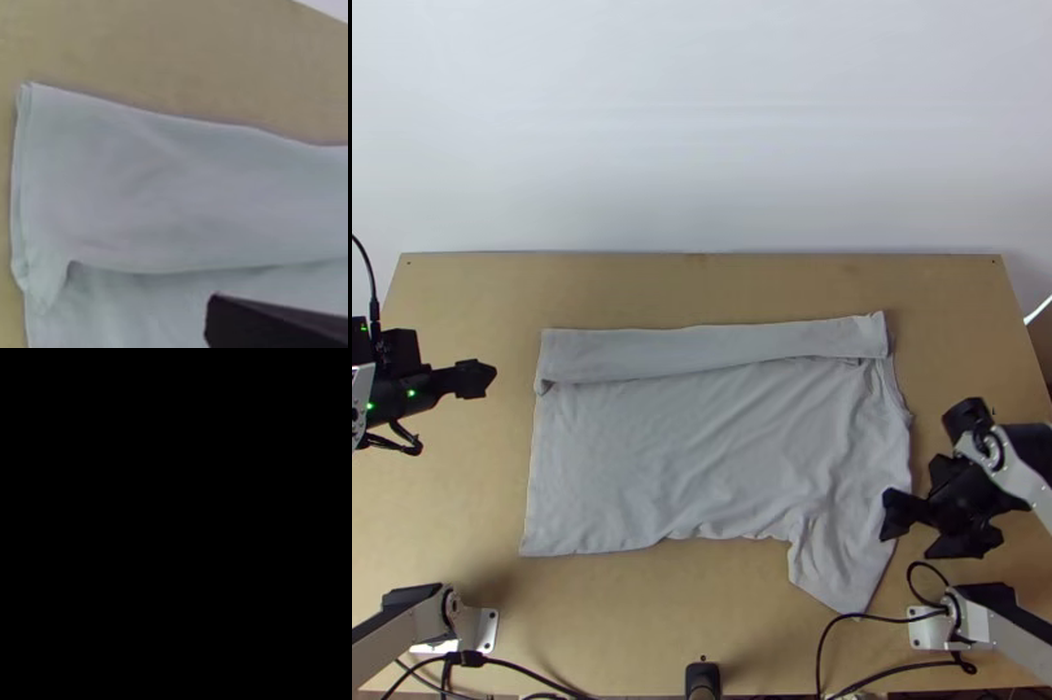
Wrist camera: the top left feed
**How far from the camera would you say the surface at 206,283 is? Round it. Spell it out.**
Thirteen inches.

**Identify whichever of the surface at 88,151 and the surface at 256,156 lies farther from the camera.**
The surface at 256,156.

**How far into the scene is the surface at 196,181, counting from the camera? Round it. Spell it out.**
Fourteen inches.

